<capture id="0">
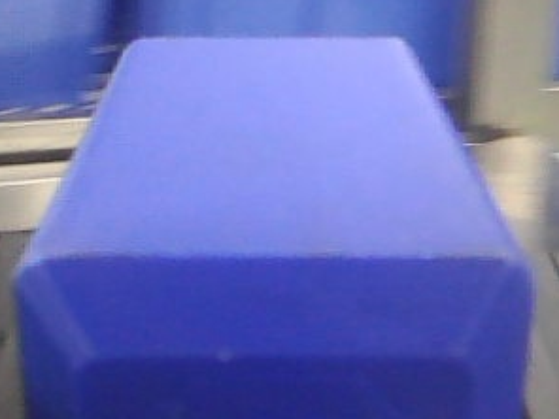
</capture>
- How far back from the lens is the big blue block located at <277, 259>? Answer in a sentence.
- The camera depth at the big blue block located at <277, 259> is 3.1 in.
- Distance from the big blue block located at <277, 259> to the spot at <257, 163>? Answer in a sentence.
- The distance of the spot at <257, 163> from the big blue block located at <277, 259> is about 0.8 in.
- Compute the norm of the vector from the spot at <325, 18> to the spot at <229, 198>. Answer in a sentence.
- The real-world distance between the spot at <325, 18> and the spot at <229, 198> is approximately 25.9 in.
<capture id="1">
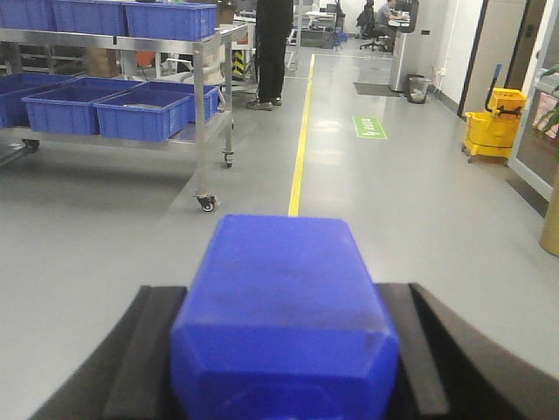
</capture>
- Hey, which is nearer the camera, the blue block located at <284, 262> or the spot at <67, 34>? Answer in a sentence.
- Looking at the blue block located at <284, 262> and the spot at <67, 34>, what sits nearer the lens is the blue block located at <284, 262>.
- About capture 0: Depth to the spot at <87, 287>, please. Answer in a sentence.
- The range from the camera to the spot at <87, 287> is 3.1 in.
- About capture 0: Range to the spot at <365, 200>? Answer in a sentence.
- The z-distance from the camera to the spot at <365, 200> is 3.4 in.
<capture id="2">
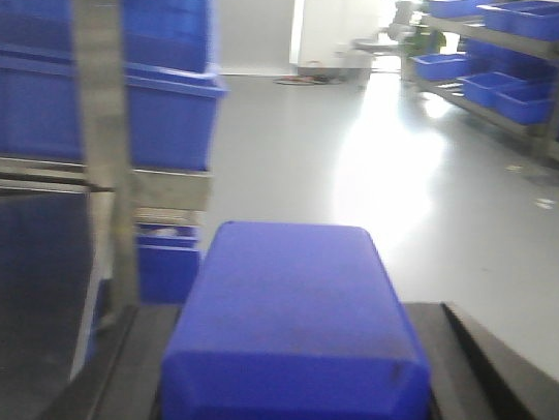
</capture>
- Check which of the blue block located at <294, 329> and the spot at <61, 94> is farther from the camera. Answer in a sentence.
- From the camera's viewpoint, the farther of the blue block located at <294, 329> and the spot at <61, 94> is the spot at <61, 94>.
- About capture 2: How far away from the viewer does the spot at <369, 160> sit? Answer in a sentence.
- The z-distance from the camera to the spot at <369, 160> is 118.9 in.
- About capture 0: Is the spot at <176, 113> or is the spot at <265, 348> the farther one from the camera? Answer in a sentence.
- Between the spot at <176, 113> and the spot at <265, 348>, the one lying at greater depth is the spot at <176, 113>.
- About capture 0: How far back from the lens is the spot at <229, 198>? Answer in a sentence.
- The spot at <229, 198> has a depth from the camera of 3.5 in.
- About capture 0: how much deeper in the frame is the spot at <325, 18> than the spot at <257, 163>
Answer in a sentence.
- The range offset of the spot at <325, 18> beyond the spot at <257, 163> is 24.9 in.
